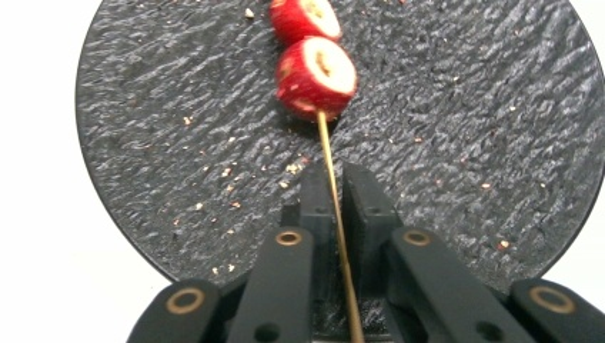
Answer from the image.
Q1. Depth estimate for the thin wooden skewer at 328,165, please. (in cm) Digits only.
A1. 10.9

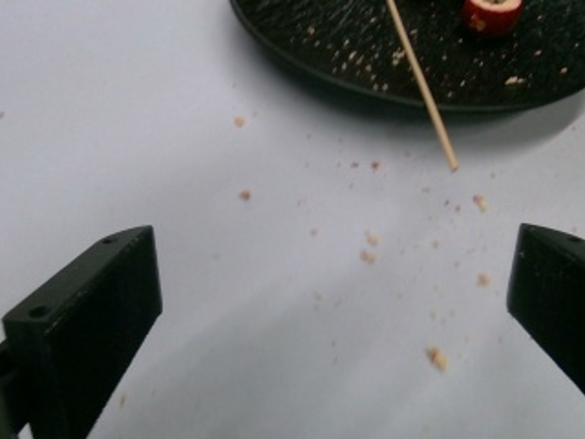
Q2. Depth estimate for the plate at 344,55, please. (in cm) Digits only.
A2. 19.4

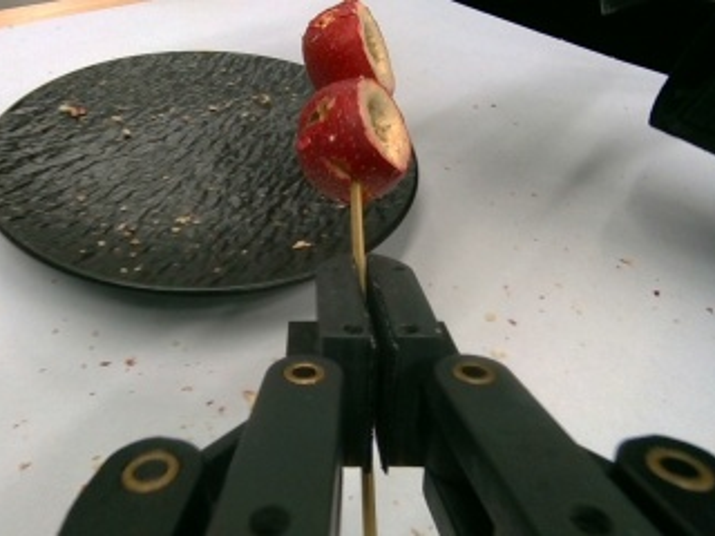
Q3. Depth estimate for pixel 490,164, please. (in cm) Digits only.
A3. 30.6

